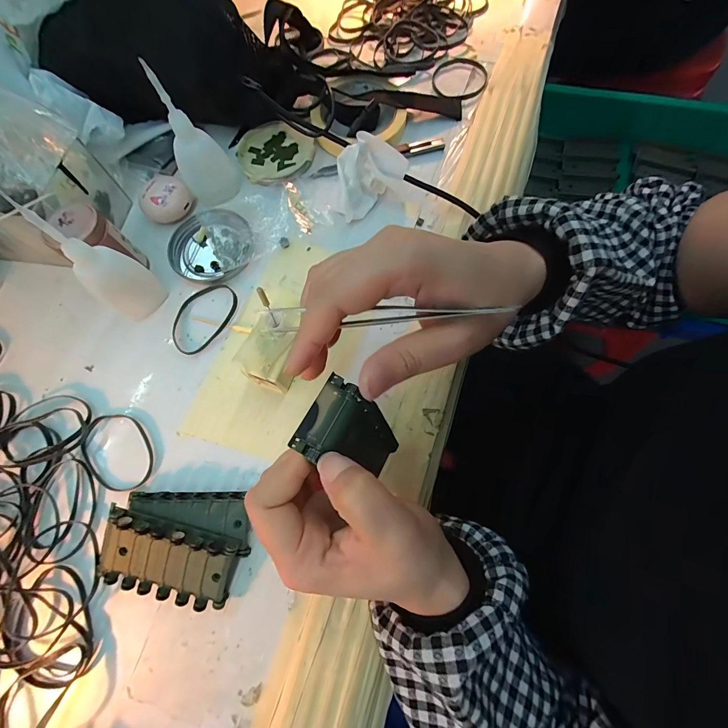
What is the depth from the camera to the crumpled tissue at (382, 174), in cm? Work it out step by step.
Edges: (337, 194), (425, 194)
True size parallel to the image plane ≈ 8.1 cm
Size in the image = 425 − 337 = 88 px
Focal length ≈ 340 px
Depth = focal length × true size / size in the image = 340 × 8.1 / 88 = 31.3 cm
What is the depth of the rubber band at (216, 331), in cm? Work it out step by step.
Edges: (231, 288), (174, 345)
True size parallel to the image plane ≈ 7.2 cm
Size in the image = √((231 − 174)² + (345 − 288)²) = 81 px
Depth = focal length × true size / size in the image = 340 × 7.2 / 81 = 30.2 cm
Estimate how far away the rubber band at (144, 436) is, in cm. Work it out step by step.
Edges: (117, 414), (117, 492)
True size parallel to the image plane ≈ 6.2 cm
Size in the image = 492 − 414 = 78 px
Depth = focal length × true size / size in the image = 340 × 6.2 / 78 = 27.0 cm
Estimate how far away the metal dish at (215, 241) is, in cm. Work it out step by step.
Edges: (167, 246), (253, 246)
True size parallel to the image plane ≈ 8.2 cm
Size in the image = 253 − 167 = 86 px
Depth = focal length × true size / size in the image = 340 × 8.2 / 86 = 32.4 cm
